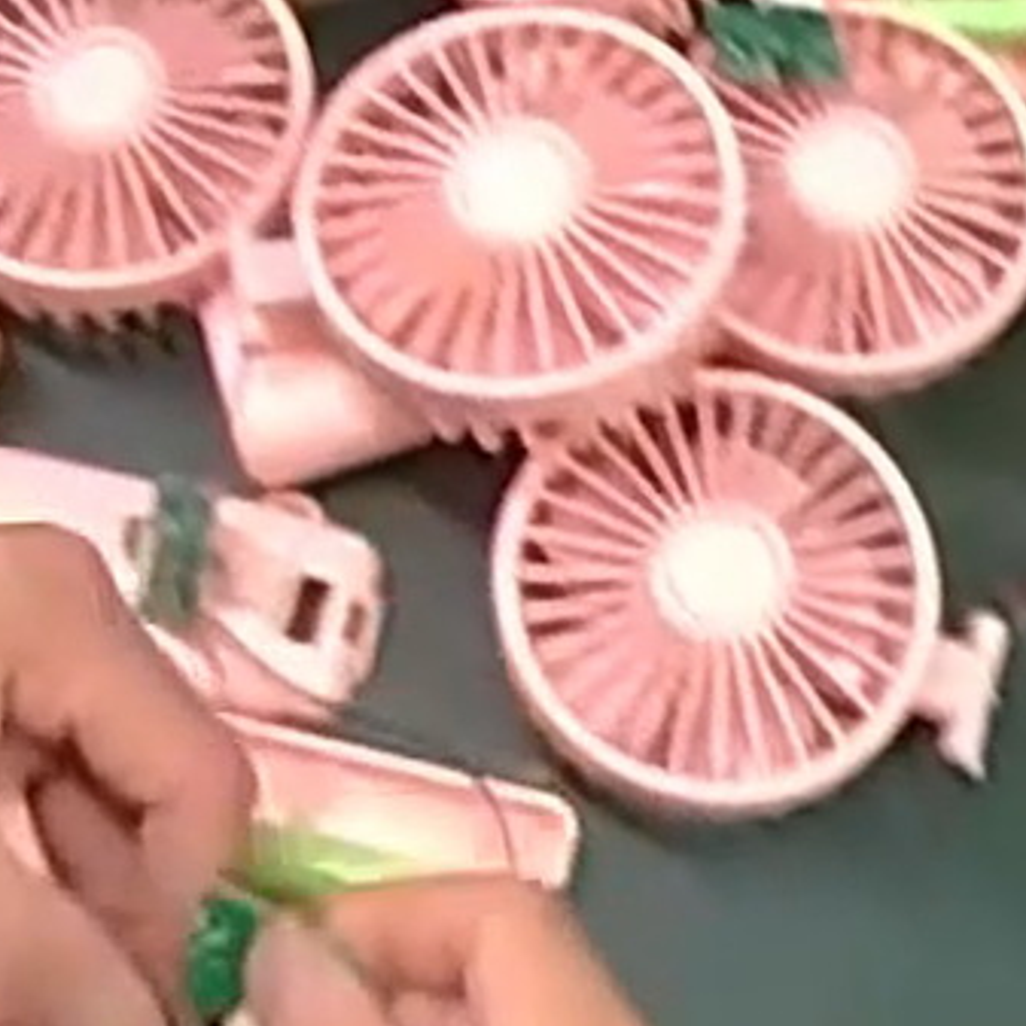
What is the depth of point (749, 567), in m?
0.47
